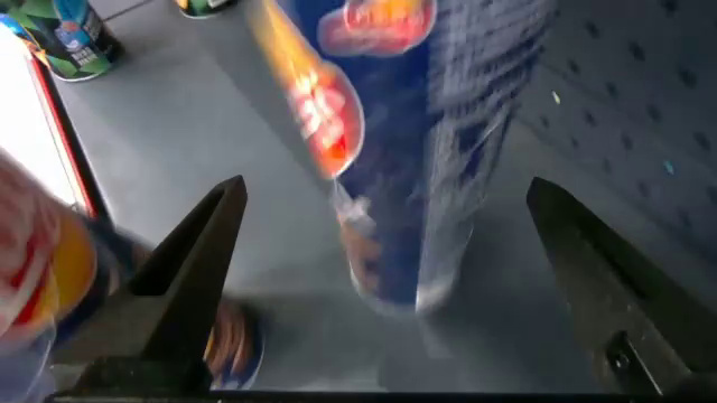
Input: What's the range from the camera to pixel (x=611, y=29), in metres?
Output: 0.191 metres
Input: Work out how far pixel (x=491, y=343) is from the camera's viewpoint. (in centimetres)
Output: 19.6 centimetres
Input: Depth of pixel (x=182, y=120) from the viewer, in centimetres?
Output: 30.9 centimetres
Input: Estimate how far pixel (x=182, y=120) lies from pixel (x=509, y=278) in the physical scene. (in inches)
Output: 11.0 inches
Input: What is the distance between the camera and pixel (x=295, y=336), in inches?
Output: 8.2 inches
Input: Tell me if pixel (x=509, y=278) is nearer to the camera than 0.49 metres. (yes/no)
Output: yes
